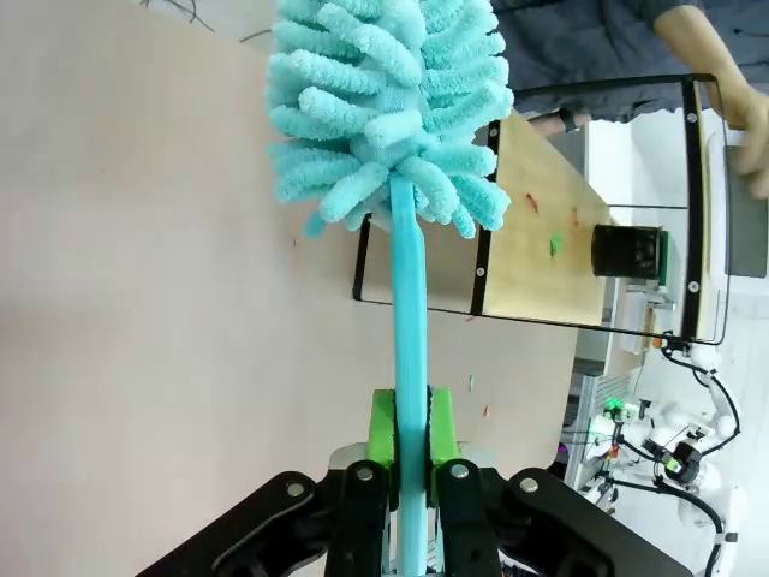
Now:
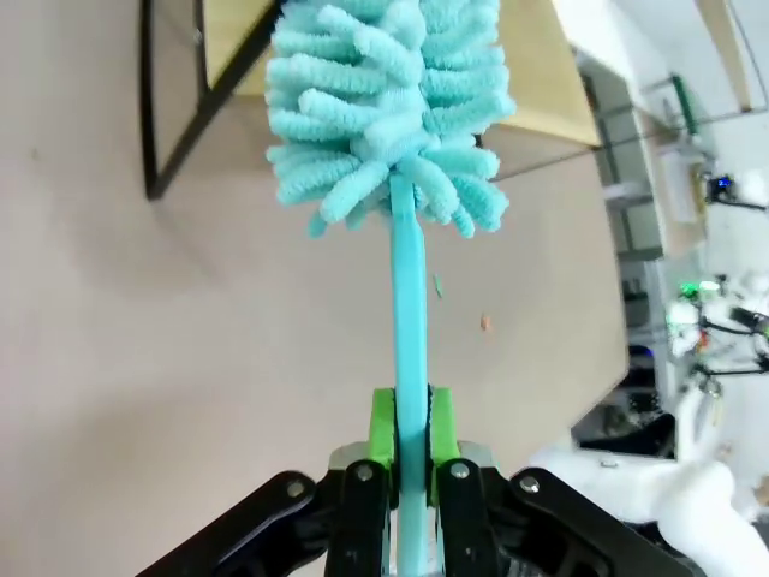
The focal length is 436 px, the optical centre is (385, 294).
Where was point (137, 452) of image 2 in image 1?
[301, 457]
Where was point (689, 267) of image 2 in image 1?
[620, 387]
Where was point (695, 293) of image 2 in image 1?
[617, 410]
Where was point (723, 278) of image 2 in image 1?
[647, 404]
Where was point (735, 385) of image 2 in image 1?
[631, 496]
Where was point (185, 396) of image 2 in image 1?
[338, 426]
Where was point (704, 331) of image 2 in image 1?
[617, 444]
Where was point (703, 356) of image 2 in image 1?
[610, 464]
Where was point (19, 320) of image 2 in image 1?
[259, 357]
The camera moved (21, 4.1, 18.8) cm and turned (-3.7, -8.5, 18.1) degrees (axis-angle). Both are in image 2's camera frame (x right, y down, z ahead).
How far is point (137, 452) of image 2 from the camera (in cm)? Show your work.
Match in image 1: (301, 457)
Lens distortion: too large to triangulate
Depth by eye ≈ 26.7 cm
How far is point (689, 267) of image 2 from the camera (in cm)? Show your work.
Match in image 1: (620, 387)
Lens distortion: too large to triangulate
Depth by eye ≈ 182.7 cm
